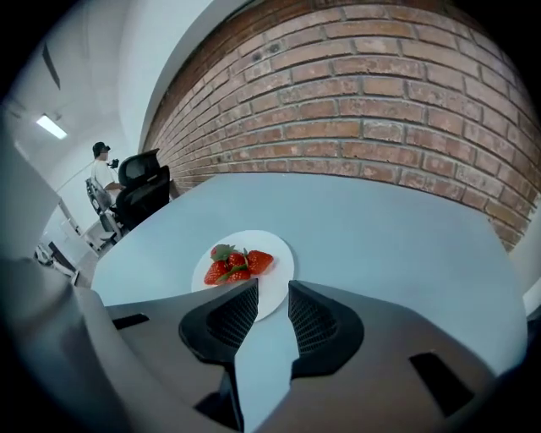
The direct distance between pixel column 287, row 261 and the white plate near column 275, row 253 works out to 25 millimetres.
Relative to the camera, pixel column 255, row 132 sits at a depth of 434 millimetres.
The camera's distance to the white plate near column 275, row 253 comes out to 180 millimetres.
Straight-line distance, the pale blue table near column 389, row 224 to pixel column 287, row 126: 388 millimetres.
Looking through the camera, the pale blue table near column 389, row 224 is about 182 millimetres away.
A straight line from pixel column 246, row 135 to pixel column 255, row 132 would be 51 millimetres long.
Between pixel column 246, row 259 and pixel column 287, row 126, the one more in the foreground is pixel column 246, row 259.
The camera's distance to pixel column 333, row 127 comes out to 294 millimetres.
